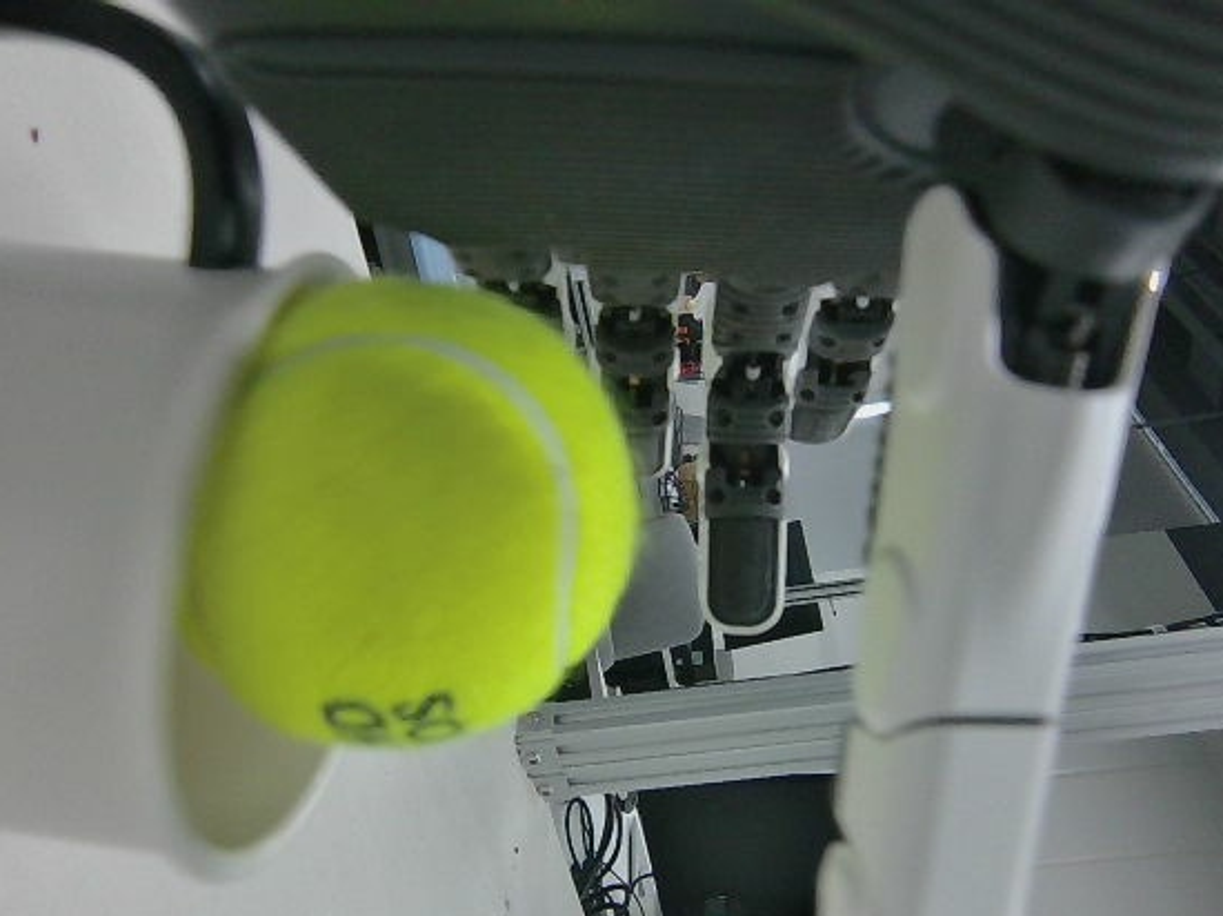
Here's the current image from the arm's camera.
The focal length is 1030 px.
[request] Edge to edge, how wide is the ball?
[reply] 57 mm.
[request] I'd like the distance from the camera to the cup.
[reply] 123 mm.
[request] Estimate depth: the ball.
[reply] 124 mm.
